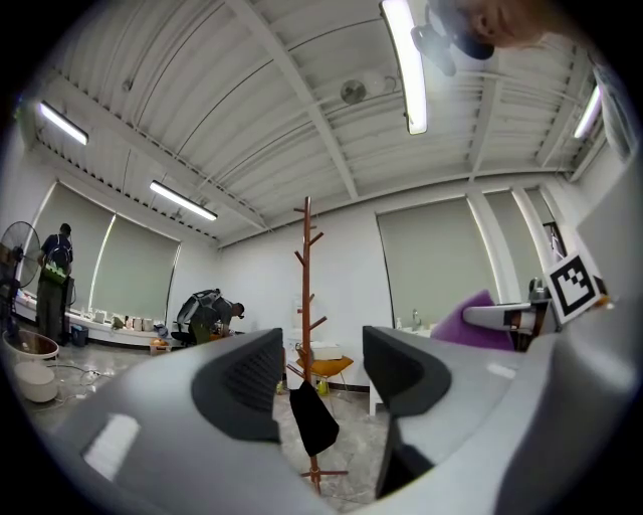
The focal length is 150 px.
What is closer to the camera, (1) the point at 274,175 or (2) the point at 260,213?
(1) the point at 274,175

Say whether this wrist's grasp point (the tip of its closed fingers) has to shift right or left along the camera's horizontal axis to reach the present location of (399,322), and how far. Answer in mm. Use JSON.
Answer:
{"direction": "right", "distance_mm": 844}

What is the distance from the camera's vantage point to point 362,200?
2.349 m

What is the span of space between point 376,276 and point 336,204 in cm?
124.5

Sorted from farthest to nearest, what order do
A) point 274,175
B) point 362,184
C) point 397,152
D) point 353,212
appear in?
point 353,212 → point 362,184 → point 274,175 → point 397,152

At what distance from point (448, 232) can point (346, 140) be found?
71.59 inches

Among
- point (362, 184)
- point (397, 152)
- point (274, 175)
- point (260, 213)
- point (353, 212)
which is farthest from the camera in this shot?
point (260, 213)

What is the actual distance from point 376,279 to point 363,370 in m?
1.194

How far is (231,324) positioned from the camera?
2.766 metres

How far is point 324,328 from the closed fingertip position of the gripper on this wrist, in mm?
2108

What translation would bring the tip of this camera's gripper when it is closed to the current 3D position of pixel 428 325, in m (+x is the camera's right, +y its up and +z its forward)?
(1.195, -0.744, 1.353)

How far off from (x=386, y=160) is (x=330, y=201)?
3.407 ft

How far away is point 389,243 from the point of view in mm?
2083

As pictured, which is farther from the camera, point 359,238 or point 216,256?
point 216,256

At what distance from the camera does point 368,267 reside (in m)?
2.007

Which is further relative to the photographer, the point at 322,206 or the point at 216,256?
the point at 216,256

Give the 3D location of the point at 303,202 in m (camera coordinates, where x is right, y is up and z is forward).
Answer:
(-0.352, 0.925, 2.498)

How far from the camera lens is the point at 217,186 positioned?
76.98 inches

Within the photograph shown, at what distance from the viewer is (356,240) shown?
2.189 metres

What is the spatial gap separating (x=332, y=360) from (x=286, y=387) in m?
0.941

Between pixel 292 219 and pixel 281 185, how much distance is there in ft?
2.123

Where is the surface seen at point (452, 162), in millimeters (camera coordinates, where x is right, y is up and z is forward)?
(1821, 1340, 1558)

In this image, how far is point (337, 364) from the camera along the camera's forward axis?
1.352m

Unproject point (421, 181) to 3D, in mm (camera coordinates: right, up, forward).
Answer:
(1372, 1063, 1802)

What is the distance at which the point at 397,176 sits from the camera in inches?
76.88

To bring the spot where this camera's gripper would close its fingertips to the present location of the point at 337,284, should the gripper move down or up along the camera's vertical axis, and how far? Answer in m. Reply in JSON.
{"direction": "down", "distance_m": 0.338}

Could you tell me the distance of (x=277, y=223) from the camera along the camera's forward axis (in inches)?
107.67
